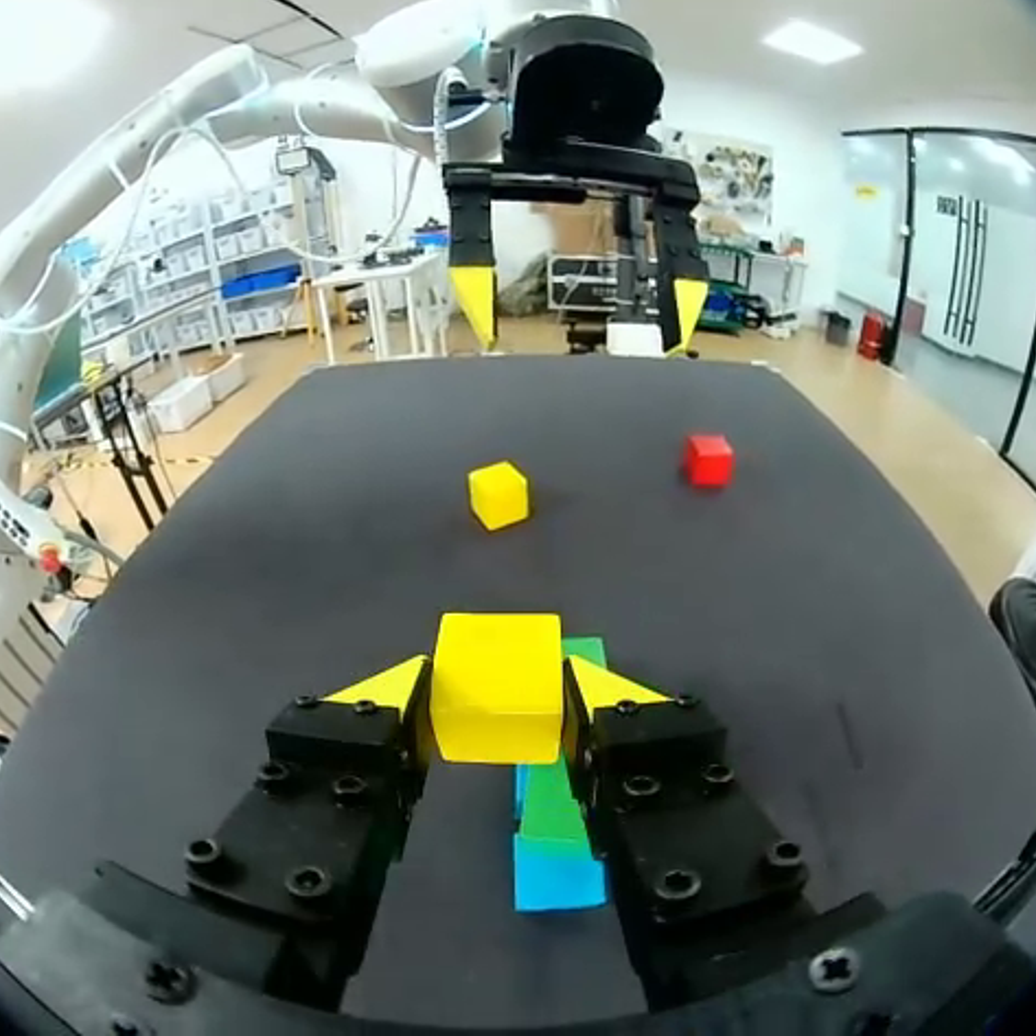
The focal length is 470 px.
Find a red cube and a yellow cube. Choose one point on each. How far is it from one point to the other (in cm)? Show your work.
Red cube: at (706, 450), depth ≈ 33.9 cm
Yellow cube: at (496, 487), depth ≈ 30.4 cm
Offset in the image plane ≈ 16.4 cm
Depth offset = 33.9 − 30.4 = 3.5 cm
Total distance = √(offset in the image plane² + depth offset²) = √(16.4² + 3.5²) = 16.8 cm
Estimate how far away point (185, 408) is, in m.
2.371
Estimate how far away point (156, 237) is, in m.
3.356
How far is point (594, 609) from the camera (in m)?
0.251
